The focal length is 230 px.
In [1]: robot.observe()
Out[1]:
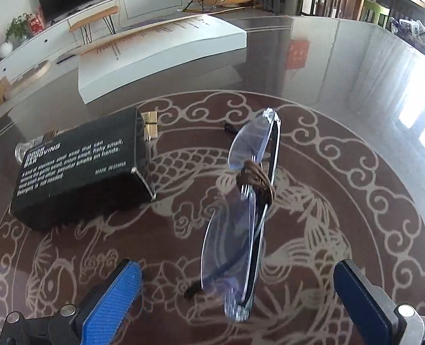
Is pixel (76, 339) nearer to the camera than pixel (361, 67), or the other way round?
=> pixel (76, 339)
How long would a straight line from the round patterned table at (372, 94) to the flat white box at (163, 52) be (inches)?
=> 9.2in
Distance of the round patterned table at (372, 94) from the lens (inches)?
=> 7.9in
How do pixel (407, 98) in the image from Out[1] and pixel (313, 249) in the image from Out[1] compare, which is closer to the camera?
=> pixel (313, 249) in the image from Out[1]
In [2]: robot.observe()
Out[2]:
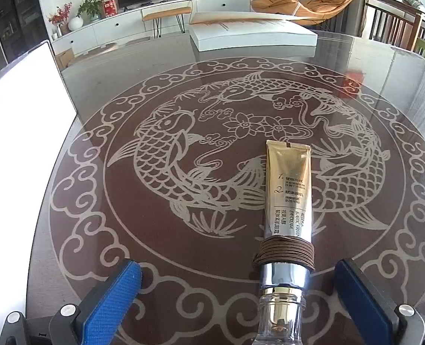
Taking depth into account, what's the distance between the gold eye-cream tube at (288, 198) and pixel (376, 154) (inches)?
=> 4.3in
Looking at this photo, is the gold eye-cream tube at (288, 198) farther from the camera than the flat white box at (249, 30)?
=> no
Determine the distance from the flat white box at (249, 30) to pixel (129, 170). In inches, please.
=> 11.6in
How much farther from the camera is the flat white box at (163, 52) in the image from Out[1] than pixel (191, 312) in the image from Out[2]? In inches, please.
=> 5.1in
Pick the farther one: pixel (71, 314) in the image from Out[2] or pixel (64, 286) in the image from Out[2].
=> pixel (64, 286) in the image from Out[2]
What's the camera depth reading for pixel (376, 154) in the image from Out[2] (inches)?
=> 6.1in
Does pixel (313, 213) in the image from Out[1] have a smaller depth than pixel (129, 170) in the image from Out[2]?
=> yes
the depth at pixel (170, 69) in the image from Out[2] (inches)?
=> 11.0in
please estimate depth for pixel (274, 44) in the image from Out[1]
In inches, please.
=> 10.6in
